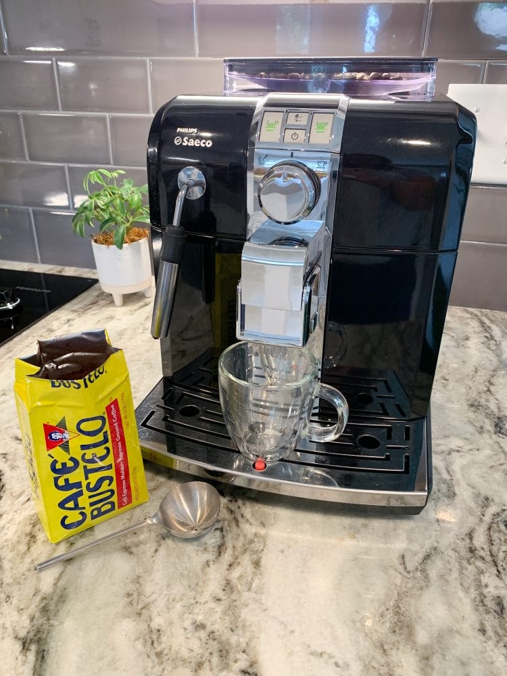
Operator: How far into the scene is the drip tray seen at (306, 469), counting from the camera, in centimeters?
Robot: approx. 61.5 centimeters
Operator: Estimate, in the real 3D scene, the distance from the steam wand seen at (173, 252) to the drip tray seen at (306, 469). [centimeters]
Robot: approx. 19.6 centimeters
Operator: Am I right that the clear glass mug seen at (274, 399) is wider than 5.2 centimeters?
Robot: yes
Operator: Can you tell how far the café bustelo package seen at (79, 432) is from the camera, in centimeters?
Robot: approx. 56.6 centimeters
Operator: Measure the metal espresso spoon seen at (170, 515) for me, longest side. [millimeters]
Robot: approx. 150 millimeters
